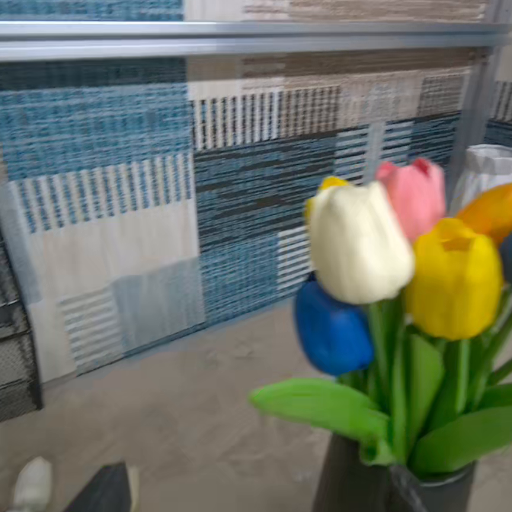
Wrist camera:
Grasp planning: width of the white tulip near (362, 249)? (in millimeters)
Probably around 35 mm.
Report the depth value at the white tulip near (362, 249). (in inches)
It's 5.6 in away.
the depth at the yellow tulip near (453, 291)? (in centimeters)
I'd estimate 14.4 cm.
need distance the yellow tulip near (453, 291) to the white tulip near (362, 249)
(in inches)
Best guess: 1.4 in.
